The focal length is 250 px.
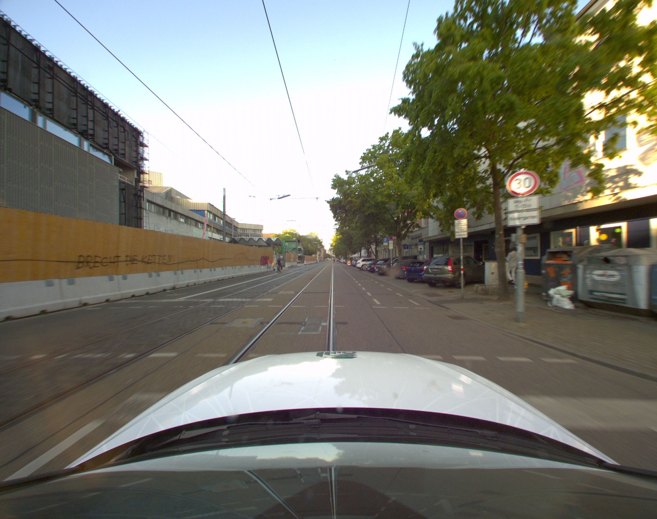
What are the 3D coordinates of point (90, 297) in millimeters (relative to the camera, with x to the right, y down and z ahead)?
(-8707, 1400, 8830)

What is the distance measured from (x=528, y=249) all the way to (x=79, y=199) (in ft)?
128

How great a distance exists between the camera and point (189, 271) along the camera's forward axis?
15.2m

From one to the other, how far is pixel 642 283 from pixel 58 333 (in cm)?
1286

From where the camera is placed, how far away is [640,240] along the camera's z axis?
8.40 meters

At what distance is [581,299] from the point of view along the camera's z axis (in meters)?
6.78

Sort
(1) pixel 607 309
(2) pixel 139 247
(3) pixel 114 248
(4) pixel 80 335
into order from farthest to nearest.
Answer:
(2) pixel 139 247
(3) pixel 114 248
(1) pixel 607 309
(4) pixel 80 335

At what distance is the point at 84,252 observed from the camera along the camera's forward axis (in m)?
8.71

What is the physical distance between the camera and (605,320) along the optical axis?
220 inches

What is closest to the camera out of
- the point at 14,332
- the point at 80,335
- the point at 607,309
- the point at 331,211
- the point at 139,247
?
the point at 80,335

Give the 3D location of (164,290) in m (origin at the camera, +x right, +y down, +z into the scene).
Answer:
(-8.71, 1.64, 12.70)

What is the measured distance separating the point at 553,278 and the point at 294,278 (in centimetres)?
1579

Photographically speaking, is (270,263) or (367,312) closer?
(367,312)

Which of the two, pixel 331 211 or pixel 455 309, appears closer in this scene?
pixel 455 309

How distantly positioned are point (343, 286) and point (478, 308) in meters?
7.44

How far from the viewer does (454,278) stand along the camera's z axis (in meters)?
11.9

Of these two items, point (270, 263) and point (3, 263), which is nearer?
point (3, 263)

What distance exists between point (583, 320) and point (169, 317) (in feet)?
33.8

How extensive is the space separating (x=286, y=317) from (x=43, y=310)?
750 centimetres

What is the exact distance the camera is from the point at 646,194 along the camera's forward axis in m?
6.96

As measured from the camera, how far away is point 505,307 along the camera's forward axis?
24.5 feet

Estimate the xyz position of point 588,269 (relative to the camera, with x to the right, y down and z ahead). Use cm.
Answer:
(685, 29, 659)

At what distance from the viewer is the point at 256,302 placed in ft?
28.5
